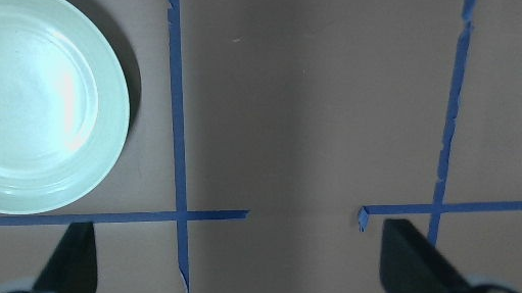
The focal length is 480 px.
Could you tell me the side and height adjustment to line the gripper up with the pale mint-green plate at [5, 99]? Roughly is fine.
7 inches to the left, 0 inches up.

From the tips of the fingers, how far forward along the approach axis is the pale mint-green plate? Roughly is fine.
10 inches.

